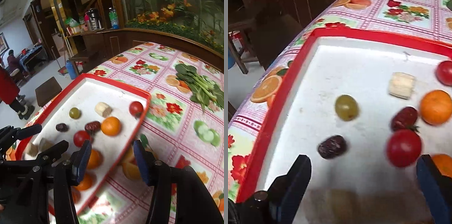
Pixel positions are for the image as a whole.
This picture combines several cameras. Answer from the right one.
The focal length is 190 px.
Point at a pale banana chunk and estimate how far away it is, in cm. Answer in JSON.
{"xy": [401, 85], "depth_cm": 19.1}
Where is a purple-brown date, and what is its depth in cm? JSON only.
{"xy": [332, 146], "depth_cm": 15.9}
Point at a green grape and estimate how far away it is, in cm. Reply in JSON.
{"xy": [346, 107], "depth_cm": 17.8}
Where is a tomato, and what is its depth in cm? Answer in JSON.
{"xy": [448, 73], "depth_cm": 20.4}
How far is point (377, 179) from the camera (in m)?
0.157
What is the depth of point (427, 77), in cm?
22.8
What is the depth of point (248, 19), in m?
0.973
